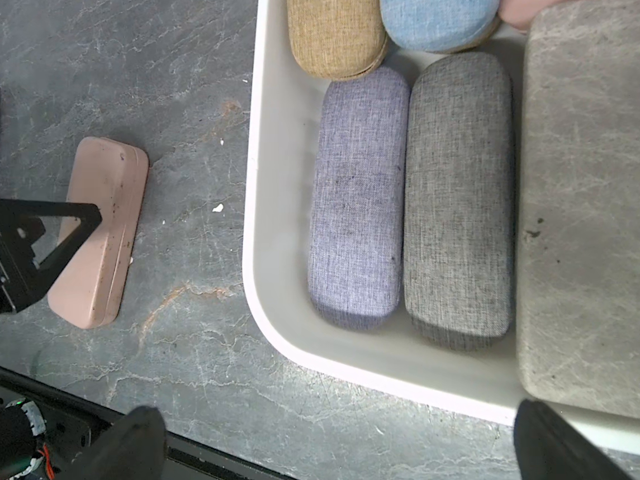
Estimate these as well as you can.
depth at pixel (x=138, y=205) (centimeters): 36.7
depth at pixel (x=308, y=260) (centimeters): 24.8
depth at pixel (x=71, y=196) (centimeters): 36.8
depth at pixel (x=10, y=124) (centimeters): 46.9
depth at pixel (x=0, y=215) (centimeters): 24.4
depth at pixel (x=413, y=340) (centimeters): 22.8
